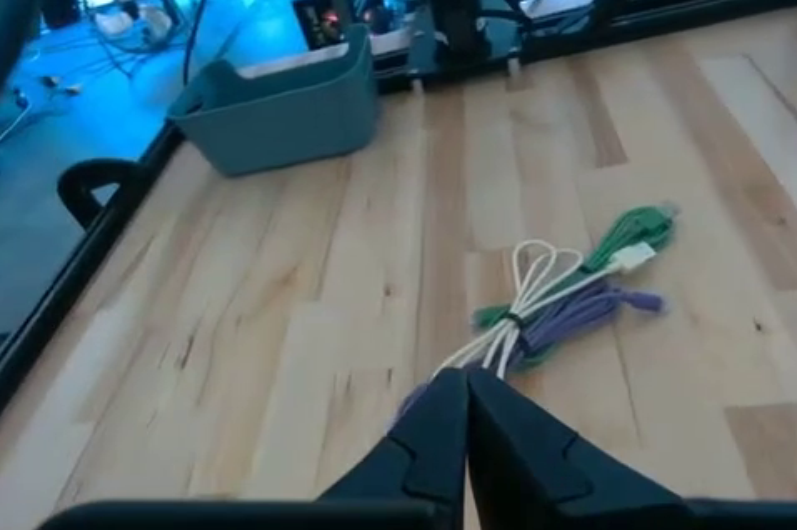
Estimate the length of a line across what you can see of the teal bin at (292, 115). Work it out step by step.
True size ~ 20.1 cm
Opposite edges: (183, 132), (373, 83)
Size in pixels = sqrt((373 - 183)**2 + (132 - 83)**2) = 196 px
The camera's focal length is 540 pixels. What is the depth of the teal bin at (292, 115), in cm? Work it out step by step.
Distance = focal length * true size / size in pixels = 540 * 20.1 / 196 = 55.4 cm
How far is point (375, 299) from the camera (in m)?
0.40
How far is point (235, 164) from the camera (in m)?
0.57
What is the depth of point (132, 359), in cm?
42.5
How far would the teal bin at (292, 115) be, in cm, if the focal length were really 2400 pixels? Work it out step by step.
Distance = focal length * true size / size in pixels = 2400 * 20.1 / 196 = 246.1 cm
